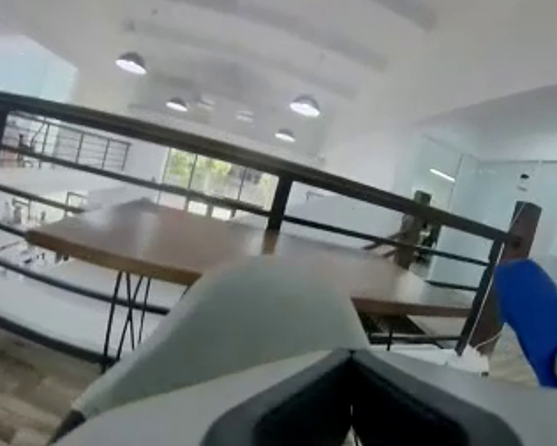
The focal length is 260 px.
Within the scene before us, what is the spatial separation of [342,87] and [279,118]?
1.656 m

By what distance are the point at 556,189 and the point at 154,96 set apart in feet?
25.153

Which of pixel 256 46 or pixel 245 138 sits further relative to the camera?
pixel 245 138

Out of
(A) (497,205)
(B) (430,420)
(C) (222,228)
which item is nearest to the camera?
(B) (430,420)

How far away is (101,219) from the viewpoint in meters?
0.617

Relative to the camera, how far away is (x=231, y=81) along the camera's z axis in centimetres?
550.9

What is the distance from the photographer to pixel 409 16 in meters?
2.729

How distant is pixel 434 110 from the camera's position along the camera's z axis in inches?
102.02

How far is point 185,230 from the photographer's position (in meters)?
0.733

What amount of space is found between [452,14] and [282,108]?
404.0 cm

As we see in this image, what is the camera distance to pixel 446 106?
237.4 centimetres

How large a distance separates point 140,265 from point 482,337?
206.8cm

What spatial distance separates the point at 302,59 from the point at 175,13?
2374 millimetres

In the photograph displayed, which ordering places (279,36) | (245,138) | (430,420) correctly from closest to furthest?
(430,420) < (279,36) < (245,138)

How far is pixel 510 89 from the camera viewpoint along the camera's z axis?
1.531 metres

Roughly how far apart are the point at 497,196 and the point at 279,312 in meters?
4.532

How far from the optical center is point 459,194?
12.910 feet

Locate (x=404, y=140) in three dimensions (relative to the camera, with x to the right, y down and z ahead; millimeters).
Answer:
(1857, -1278, 3610)

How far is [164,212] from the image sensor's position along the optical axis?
91.7 cm

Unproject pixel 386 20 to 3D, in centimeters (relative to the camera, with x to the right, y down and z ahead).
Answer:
(135.0, -284.7, 295.4)

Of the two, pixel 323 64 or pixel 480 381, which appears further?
pixel 323 64

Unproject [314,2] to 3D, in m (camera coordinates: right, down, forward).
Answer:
(0.345, -3.068, 3.091)

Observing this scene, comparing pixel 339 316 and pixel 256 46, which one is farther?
pixel 256 46
